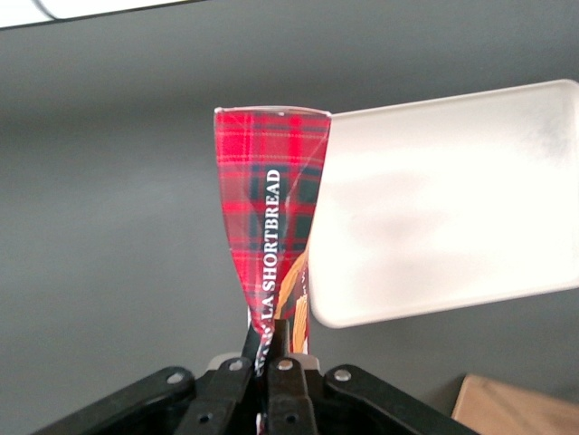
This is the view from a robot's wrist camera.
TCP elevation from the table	0.29 metres.
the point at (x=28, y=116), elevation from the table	0.00 metres.
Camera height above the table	0.44 metres.
